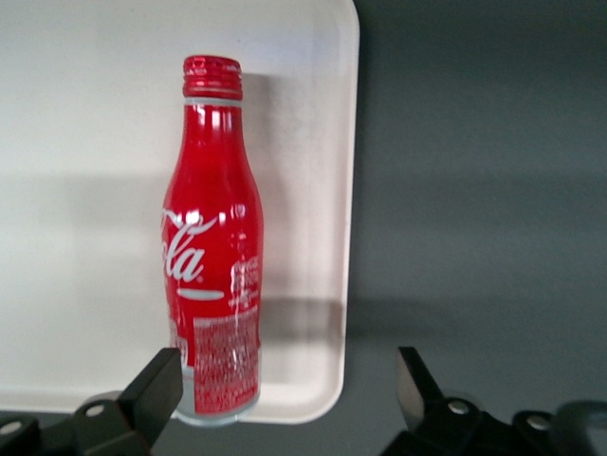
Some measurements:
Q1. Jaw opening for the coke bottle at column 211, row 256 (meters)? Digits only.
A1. 0.050

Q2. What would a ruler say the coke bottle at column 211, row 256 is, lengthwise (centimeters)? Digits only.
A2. 17.6

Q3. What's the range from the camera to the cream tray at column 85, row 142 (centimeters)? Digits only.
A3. 21.4

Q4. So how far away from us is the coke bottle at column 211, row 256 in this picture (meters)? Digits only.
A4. 0.172

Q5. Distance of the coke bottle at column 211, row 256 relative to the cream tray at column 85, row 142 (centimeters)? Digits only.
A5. 11.5

